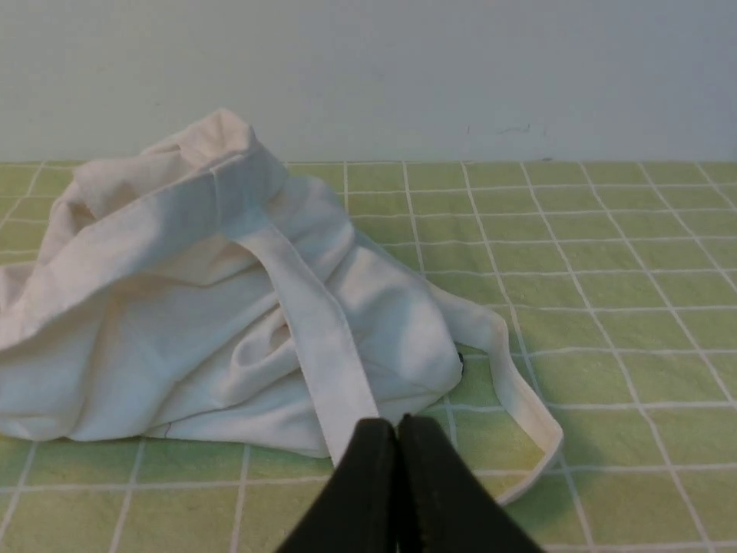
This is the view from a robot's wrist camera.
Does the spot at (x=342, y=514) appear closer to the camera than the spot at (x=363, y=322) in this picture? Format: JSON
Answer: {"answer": true}
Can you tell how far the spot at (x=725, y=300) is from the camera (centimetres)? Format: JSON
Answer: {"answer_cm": 44.3}
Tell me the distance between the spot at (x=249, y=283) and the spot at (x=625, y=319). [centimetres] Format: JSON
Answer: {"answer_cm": 23.3}
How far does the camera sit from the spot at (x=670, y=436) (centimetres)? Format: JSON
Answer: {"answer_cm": 34.9}
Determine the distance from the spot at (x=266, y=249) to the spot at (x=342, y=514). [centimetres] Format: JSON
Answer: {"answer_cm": 24.1}
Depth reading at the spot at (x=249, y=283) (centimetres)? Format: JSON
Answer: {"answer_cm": 32.9}
